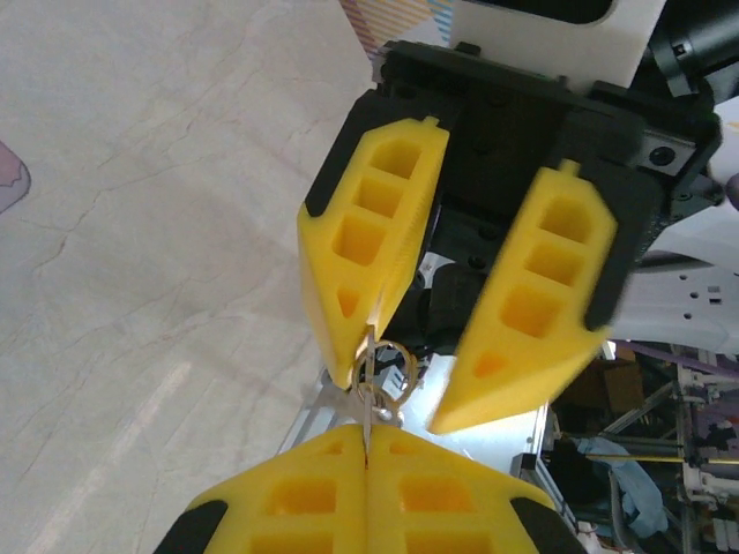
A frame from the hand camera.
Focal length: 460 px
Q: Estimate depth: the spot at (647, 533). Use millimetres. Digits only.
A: 1556
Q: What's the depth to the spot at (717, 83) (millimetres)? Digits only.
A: 162
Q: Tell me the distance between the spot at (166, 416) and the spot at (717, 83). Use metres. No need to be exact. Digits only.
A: 0.36
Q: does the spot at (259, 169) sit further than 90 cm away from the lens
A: nope
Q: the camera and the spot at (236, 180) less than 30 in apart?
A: yep
